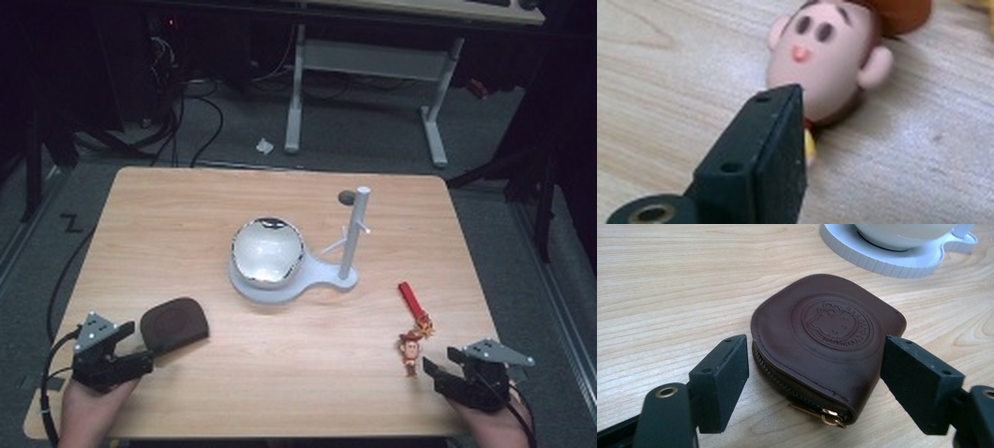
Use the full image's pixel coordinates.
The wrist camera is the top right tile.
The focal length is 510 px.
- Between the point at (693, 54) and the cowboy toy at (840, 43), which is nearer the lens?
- The cowboy toy at (840, 43)
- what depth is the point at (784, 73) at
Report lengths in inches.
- 4.9 in
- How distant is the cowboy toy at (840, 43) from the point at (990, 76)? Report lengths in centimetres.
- 4.6 cm
